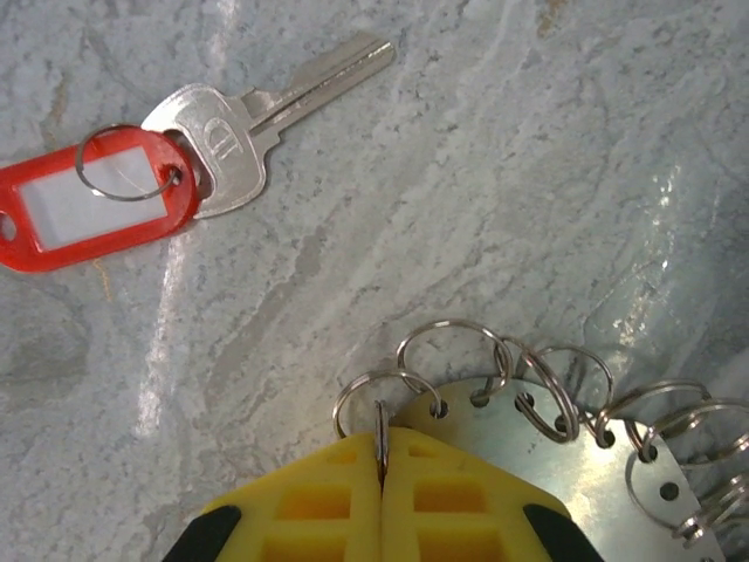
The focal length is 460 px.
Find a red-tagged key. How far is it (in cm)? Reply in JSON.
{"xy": [252, 117], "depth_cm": 9.1}
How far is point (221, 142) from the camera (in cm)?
9.2
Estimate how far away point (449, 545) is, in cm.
5.9
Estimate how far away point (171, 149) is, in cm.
9.0
